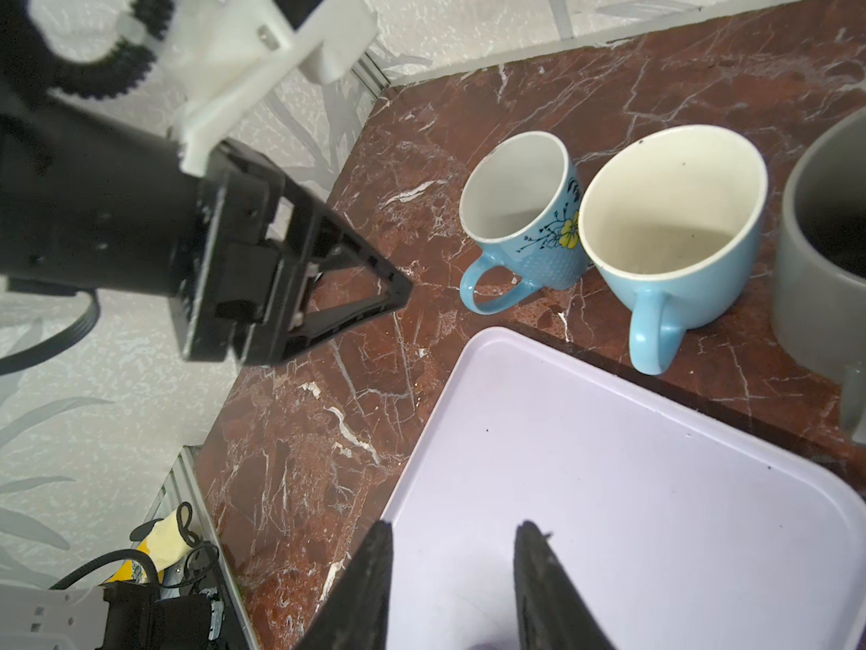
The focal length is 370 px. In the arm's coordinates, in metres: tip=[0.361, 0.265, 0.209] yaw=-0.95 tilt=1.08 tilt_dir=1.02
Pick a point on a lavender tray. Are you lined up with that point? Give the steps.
Lavender tray: pixel (644, 479)
Spot straight below the gripper: (621, 531)
Offset right in the picture ~ 0.020 m
Offset up in the picture ~ 0.028 m
Picture right, in the arm's axes = (cos(yaw), sin(yaw)) = (cos(-0.95), sin(-0.95)) = (0.582, -0.813)
Picture up, in the arm's axes = (-sin(yaw), cos(yaw)) = (0.813, 0.582)
Move = offset right * picture right + offset up * picture up = 0.020 * (0.582, -0.813) + 0.028 * (0.813, 0.582) = (0.034, 0.000) m
New position = tip + move = (0.361, 0.265) + (0.034, 0.000) = (0.395, 0.265) m
Distance to move = sqrt(0.034**2 + 0.000**2) = 0.034 m
Lined up (within 0.02 m)? 0.034 >= 0.02, so no
